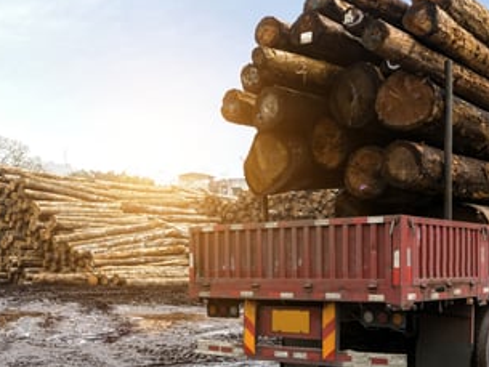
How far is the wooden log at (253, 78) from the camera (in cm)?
939.8
